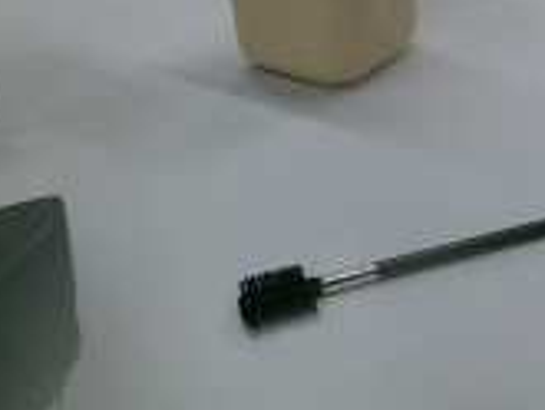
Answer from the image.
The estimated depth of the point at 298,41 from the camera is 364 mm.
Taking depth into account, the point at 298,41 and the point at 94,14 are 205 mm apart.
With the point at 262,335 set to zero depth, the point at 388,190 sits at 56 mm.
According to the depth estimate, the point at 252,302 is 247 mm from the camera.
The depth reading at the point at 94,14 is 510 mm.
